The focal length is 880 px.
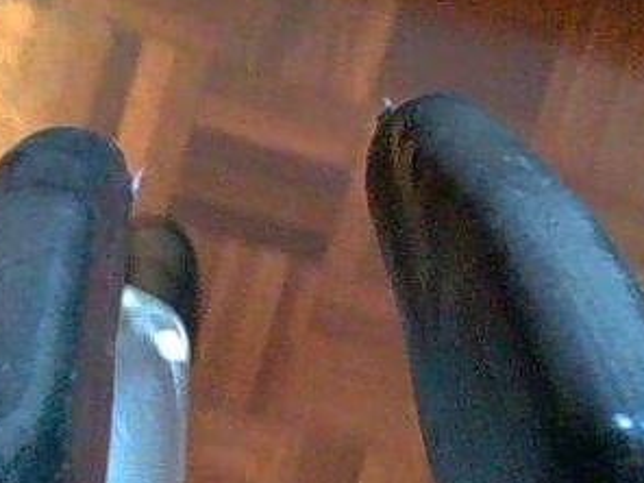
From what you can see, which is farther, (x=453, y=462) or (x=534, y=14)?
(x=534, y=14)

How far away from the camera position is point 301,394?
2.227 feet

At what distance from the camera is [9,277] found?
0.062m

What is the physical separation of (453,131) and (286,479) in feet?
2.080

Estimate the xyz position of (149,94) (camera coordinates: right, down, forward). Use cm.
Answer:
(-13.1, -11.0, 64.2)

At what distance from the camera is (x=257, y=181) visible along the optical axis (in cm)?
65.8

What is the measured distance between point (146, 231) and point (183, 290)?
5.3 cm

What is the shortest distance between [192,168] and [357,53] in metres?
0.152

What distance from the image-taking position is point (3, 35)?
2.045 feet

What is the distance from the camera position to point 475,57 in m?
0.675

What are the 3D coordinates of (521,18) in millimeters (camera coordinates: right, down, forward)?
(149, -170, 678)

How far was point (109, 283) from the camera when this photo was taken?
2.81 inches

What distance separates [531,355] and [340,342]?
61.9 cm

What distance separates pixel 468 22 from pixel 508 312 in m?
0.636

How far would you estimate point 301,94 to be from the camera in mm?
657

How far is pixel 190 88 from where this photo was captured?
64.5 centimetres

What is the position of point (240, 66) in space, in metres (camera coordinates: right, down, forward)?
(-0.063, -0.131, 0.649)

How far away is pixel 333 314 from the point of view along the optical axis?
67.5 cm
